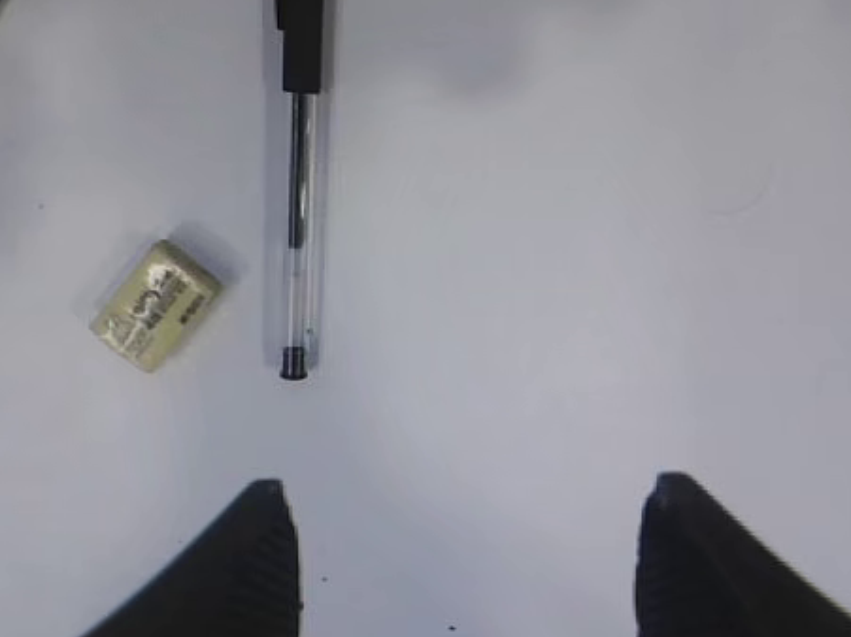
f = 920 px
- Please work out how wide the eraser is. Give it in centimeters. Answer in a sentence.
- Edge to edge, the eraser spans 2.4 centimeters.
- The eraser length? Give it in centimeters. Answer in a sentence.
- The longest measurement of the eraser is around 3.4 centimeters.
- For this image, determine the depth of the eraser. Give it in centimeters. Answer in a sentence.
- From the look of it, the eraser is 26.2 centimeters from the camera.
